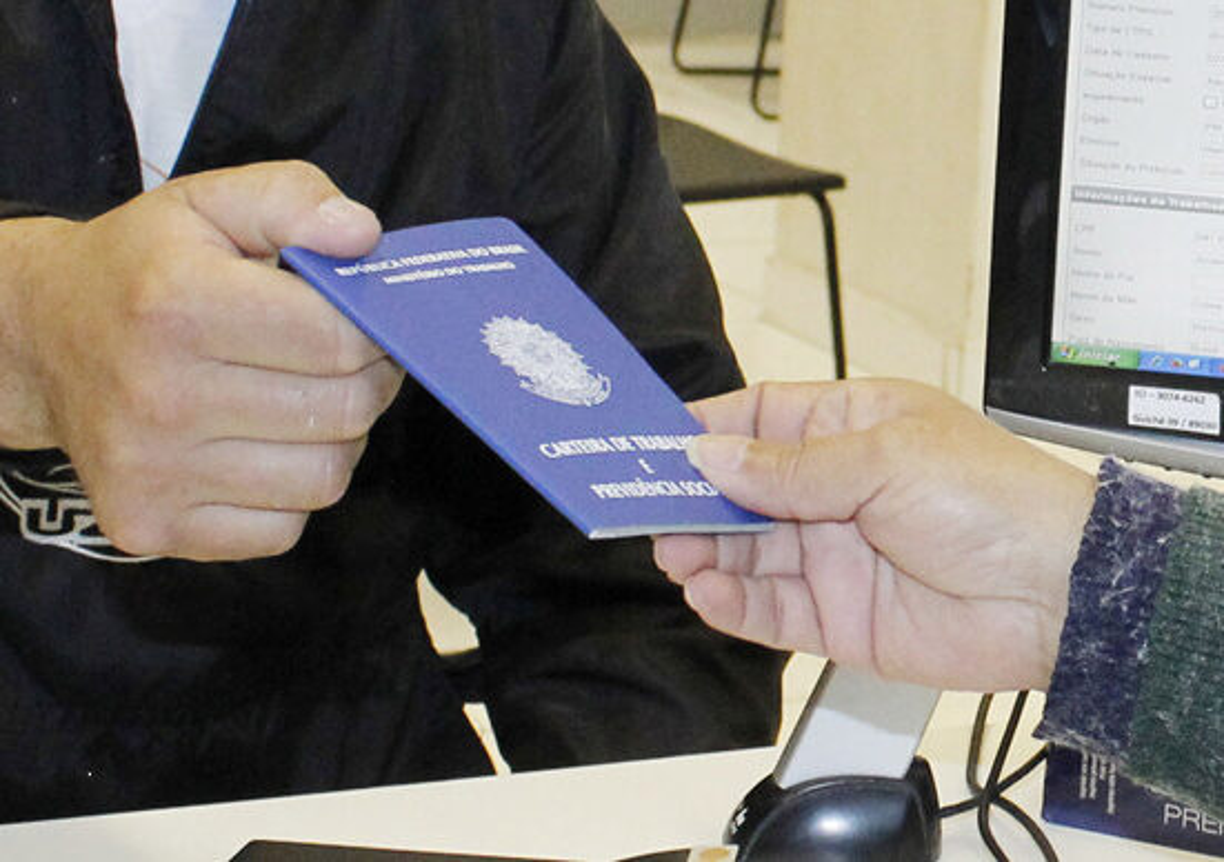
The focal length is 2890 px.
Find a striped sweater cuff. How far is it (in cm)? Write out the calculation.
Pixel: (1111, 612)
Edge pixels: (1082, 747), (1138, 474)
Apparent size = sqrt((1138 - 1082)^2 + (747 - 474)^2) = 279 px
Real size: about 8.1 cm
Depth = focal length * real size / apparent size = 2890 * 8.1 / 279 = 83.9 cm
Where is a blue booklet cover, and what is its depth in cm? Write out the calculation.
Pixel: (532, 374)
Edge pixels: (287, 249), (758, 529)
Apparent size = sqrt((758 - 287)^2 + (529 - 249)^2) = 548 px
Real size: about 15.8 cm
Depth = focal length * real size / apparent size = 2890 * 15.8 / 548 = 83.3 cm
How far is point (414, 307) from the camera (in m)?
0.820
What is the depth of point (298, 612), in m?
1.077
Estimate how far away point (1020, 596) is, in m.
0.892
